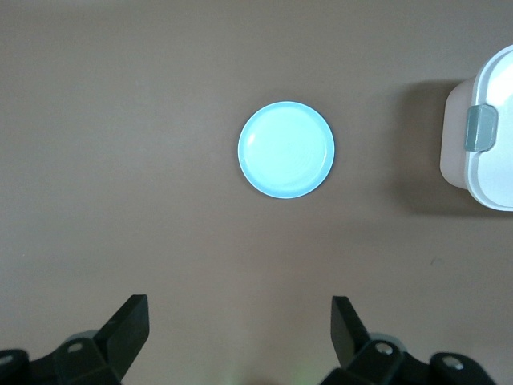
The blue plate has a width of 0.18 meters.
